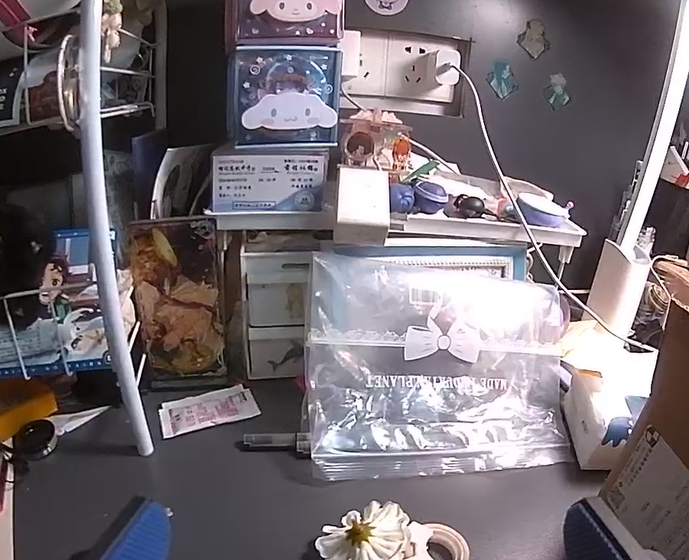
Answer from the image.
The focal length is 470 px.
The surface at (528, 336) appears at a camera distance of 38.5 cm.
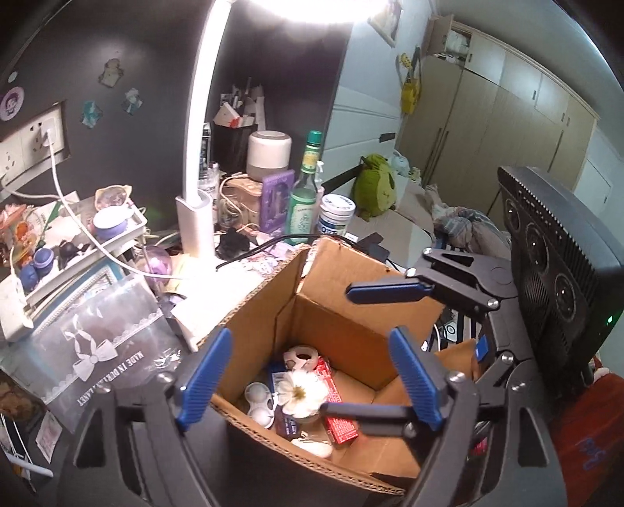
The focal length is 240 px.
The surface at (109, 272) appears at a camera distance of 22.4 cm.
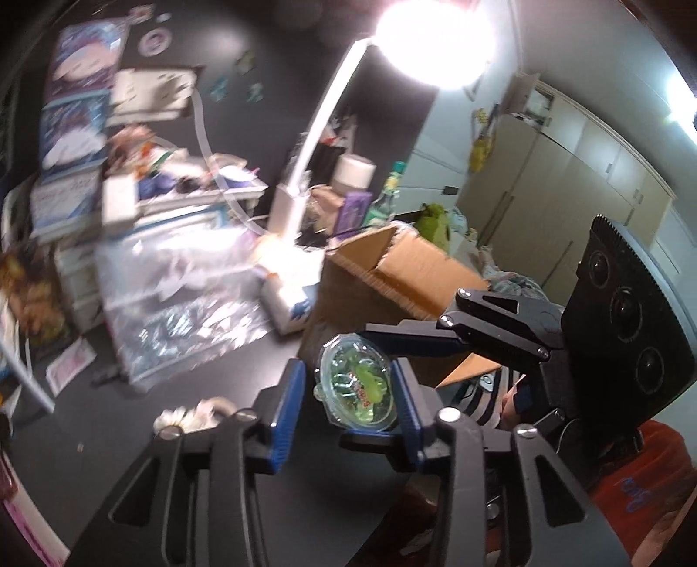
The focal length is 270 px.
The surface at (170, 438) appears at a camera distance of 6.4 cm.
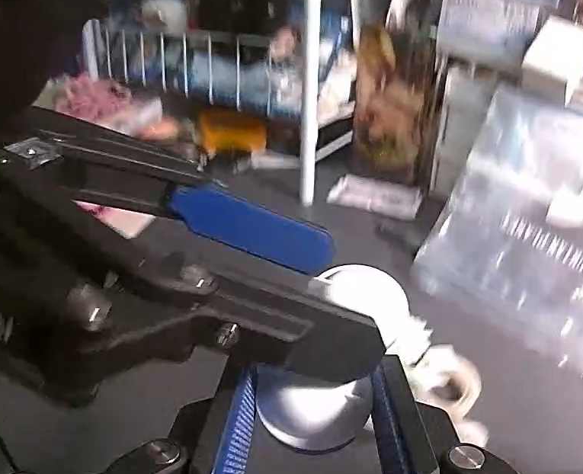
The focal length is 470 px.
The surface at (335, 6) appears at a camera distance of 43.4 cm.
